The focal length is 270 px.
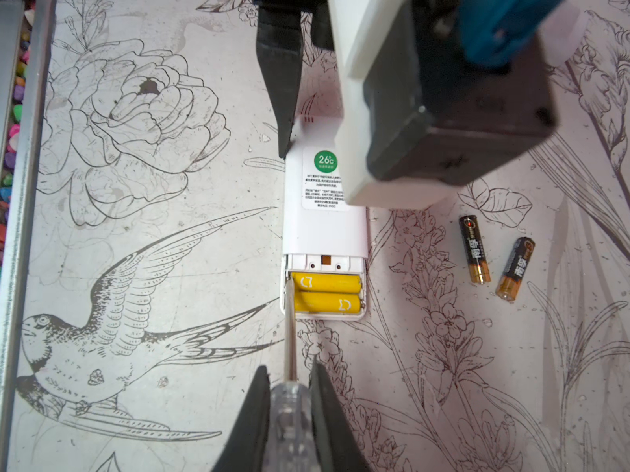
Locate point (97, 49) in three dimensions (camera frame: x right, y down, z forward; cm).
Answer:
(-16.9, -13.5, 18.6)

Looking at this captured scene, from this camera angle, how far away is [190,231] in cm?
16.9

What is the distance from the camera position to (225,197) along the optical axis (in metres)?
0.178

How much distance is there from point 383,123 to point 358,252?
107 mm

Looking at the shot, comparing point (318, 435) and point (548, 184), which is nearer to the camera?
point (318, 435)

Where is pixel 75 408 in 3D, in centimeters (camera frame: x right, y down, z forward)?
(-13.4, 9.0, 13.7)

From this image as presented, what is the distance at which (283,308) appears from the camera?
0.548ft

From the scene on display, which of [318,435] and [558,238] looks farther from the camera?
[558,238]

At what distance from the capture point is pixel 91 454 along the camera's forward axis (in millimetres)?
134

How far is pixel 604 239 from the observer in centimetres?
22.0

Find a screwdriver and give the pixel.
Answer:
[290, 327]

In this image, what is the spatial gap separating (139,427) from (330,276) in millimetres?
133

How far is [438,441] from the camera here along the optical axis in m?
0.168

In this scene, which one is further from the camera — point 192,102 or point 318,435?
point 192,102

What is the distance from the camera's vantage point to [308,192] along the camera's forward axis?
168mm

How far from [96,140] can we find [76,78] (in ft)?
0.175

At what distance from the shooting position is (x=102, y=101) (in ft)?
0.583

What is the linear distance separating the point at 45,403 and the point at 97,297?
5.7cm
